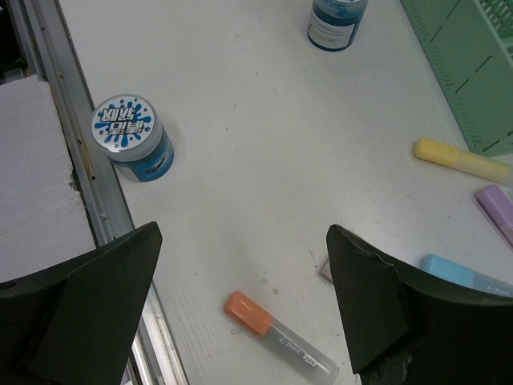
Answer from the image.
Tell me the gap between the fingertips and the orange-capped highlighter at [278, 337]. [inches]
approximately 6.9 in
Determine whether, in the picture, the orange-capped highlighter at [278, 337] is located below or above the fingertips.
below
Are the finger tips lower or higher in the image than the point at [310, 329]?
higher
